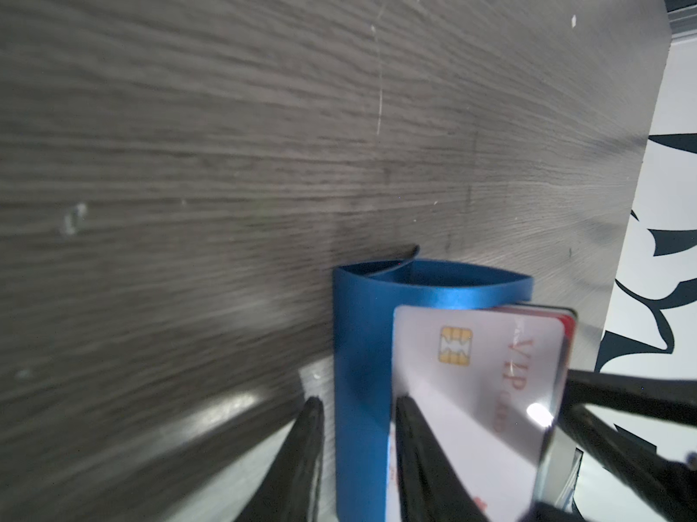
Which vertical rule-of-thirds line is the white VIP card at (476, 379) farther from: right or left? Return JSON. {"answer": "left"}
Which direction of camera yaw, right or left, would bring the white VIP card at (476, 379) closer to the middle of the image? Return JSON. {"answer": "right"}
